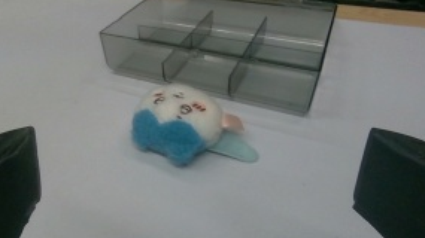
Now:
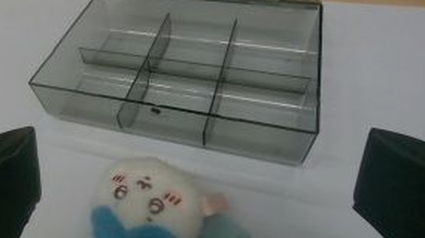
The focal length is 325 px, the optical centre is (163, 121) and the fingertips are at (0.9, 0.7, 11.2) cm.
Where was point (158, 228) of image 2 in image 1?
[185, 123]
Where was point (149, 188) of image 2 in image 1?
[182, 98]
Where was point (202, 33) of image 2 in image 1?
[237, 29]
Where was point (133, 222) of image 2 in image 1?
[166, 118]
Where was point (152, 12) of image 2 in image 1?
[199, 11]
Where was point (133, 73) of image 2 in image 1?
[178, 49]
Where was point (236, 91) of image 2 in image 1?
[261, 64]
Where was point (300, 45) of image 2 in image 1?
[316, 40]
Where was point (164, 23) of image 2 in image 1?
[208, 16]
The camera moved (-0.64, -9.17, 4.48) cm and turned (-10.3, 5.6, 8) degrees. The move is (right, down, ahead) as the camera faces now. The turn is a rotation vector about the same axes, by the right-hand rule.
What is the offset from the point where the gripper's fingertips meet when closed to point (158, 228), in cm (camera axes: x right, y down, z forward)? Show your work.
In image 1: (185, 123)
Lens distortion: small
Without the rotation = (185, 123) rotated by (10.3, -5.6, -8) degrees = (149, 63)
Disparity in y = 63 - 228 = -165 px
Pixels from centre = 63 - 121 = -58 px
Depth = (focal length · move down - pixels from centre · move ahead) / disparity = (325 · (-9.17) - (-58) · 4.48) / (-165) = (-2980.25 - (-259.84)) / (-165) = -2720.41 / (-165) = 16.5 cm
Right of the camera = (x - centre x) · depth / focal length = (158 - 163) · 16.5 / 325 = -0.3 cm
Down from the camera = (y - centre y) · depth / focal length = (228 - 121) · 16.5 / 325 = 5.4 cm
From the fingertips = (right, down, depth) - fingertips = (-0.3, 5.4, 16.5) - (0.9, 0.7, 11.2) = (-1.2, 4.7, 5.3) cm
Between the fingers? no
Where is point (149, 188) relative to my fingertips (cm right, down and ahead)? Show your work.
In image 1: (182, 98)
Lens distortion: small
Without the rotation = (182, 98) rotated by (10.3, -5.6, -8) degrees = (143, 38)
Disparity in y = 38 - 188 = -150 px
Pixels from centre = 38 - 121 = -83 px
Depth = (focal length · move down - pixels from centre · move ahead) / disparity = (325 · (-9.17) - (-83) · 4.48) / (-150) = (-2980.25 - (-371.84)) / (-150) = -2608.41 / (-150) = 17.4 cm
Right of the camera = (x - centre x) · depth / focal length = (149 - 163) · 17.4 / 325 = -0.7 cm
Down from the camera = (y - centre y) · depth / focal length = (188 - 121) · 17.4 / 325 = 3.6 cm
From the fingertips = (right, down, depth) - fingertips = (-0.7, 3.6, 17.4) - (0.9, 0.7, 11.2) = (-1.6, 2.9, 6.2) cm
Between the fingers? no
